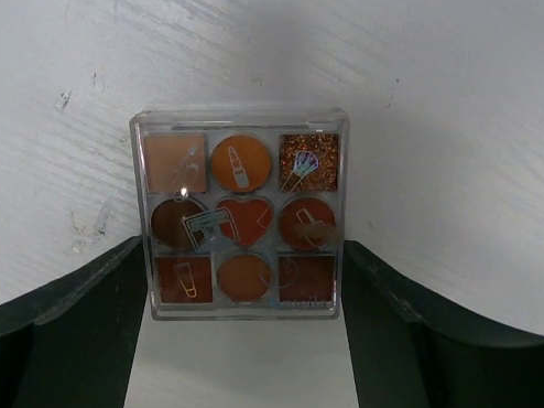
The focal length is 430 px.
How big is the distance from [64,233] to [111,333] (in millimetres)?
52

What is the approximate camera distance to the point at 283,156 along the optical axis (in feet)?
0.429

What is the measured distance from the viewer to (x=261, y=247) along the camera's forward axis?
14.2 centimetres

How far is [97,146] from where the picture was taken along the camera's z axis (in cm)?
13.3

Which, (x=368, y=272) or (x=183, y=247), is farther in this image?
(x=183, y=247)

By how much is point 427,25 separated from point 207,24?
0.063 meters

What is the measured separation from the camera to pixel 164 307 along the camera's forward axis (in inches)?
5.85

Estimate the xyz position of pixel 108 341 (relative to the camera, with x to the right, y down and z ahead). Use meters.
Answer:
(-0.041, 0.034, 0.106)

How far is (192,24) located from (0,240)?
98mm

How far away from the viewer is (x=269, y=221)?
0.451 ft

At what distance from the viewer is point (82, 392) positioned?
9.1 cm

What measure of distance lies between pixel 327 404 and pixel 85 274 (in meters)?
0.114

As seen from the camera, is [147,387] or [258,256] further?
[147,387]

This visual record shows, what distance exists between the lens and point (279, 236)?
13.9 centimetres

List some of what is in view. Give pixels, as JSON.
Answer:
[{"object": "clear square palette", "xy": [239, 212]}]

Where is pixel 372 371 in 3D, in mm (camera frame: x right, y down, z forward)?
(24, 40, 104)

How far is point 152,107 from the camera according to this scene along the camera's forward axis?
0.130m

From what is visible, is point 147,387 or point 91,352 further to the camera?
point 147,387
